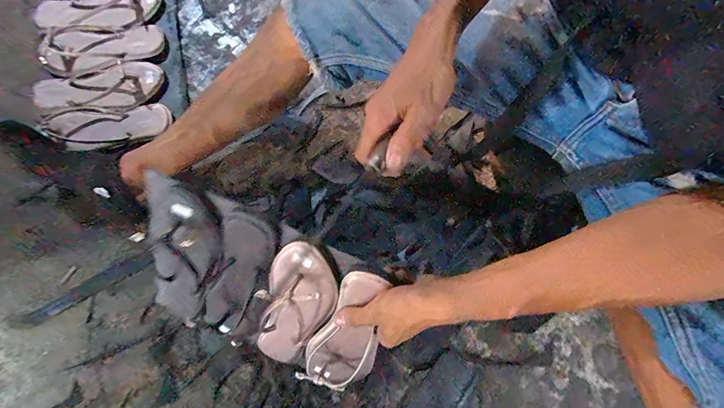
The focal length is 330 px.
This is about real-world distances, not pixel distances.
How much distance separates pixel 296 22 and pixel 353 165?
9.78 inches

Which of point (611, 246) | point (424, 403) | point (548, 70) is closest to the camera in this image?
point (611, 246)

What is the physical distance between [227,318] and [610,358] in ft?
1.989

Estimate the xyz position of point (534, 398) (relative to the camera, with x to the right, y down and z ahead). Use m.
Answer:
(0.272, 0.305, 0.514)

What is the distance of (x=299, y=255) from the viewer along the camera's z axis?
40.0 cm

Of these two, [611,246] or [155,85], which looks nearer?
[611,246]

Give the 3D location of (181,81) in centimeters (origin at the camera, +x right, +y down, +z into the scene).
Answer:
(-34.1, -23.2, 61.9)

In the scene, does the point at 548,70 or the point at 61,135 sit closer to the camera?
the point at 548,70

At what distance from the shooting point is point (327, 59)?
0.440 m

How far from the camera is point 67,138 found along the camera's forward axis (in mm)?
575

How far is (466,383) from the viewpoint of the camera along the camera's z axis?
51.9cm

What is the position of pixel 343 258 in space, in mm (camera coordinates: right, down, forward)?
(-33, 96, 574)

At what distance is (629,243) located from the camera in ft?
0.912

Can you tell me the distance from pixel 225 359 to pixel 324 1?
0.554 meters

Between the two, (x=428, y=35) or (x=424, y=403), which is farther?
(x=424, y=403)

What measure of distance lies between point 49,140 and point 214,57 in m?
0.315

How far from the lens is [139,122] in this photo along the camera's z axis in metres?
0.596

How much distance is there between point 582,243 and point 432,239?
0.295 metres

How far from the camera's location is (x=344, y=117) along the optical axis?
2.018 feet

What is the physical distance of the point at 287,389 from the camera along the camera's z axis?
0.517 metres

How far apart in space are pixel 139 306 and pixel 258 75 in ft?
1.396

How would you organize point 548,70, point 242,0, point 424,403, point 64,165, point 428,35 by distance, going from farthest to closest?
point 242,0
point 64,165
point 424,403
point 548,70
point 428,35

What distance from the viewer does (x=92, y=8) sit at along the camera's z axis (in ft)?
2.040
